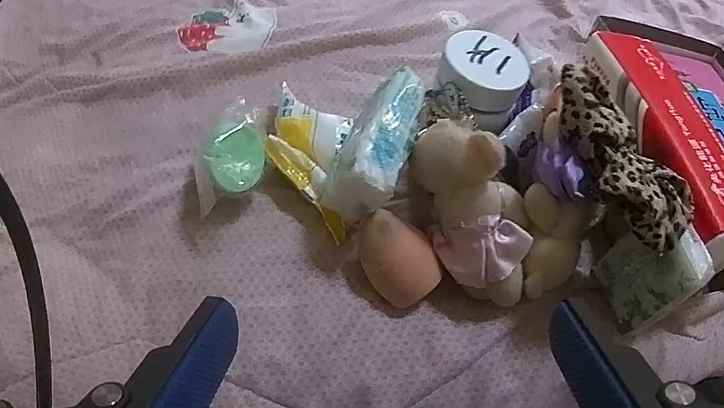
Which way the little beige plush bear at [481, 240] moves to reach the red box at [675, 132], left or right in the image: right.
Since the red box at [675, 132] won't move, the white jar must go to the right in the image to meet it.
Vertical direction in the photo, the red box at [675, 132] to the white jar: up.
